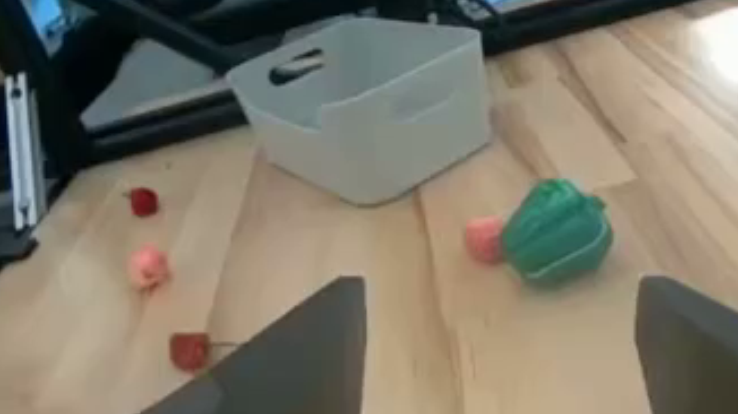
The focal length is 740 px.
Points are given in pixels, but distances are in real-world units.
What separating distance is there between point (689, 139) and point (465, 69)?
0.16 meters

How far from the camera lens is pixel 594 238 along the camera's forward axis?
35.9cm

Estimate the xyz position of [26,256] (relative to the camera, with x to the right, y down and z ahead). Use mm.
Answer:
(-271, 39, 616)

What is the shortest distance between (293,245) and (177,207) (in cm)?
15.8

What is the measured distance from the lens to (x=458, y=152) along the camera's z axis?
52.4 cm

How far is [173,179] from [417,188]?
257mm

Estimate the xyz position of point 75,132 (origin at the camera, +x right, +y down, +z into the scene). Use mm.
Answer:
(-286, -75, 754)

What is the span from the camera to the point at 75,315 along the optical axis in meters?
0.50

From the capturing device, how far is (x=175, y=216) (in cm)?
59.6

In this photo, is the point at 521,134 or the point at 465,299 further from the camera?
the point at 521,134

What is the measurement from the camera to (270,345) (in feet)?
0.27

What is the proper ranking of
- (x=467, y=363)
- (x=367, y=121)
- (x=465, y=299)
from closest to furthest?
(x=467, y=363)
(x=465, y=299)
(x=367, y=121)

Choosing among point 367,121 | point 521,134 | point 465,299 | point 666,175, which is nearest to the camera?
point 465,299

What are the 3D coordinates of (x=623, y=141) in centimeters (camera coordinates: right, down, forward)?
(17.5, -4.5, 48.9)

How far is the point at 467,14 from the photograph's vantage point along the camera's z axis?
0.76 m

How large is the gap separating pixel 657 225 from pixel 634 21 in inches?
14.45

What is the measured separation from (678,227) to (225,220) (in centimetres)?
32.7

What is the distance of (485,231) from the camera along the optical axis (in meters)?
0.41

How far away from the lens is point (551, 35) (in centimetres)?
71.4

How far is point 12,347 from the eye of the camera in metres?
0.49

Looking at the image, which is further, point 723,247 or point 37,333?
point 37,333

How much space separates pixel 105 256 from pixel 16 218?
0.501 ft
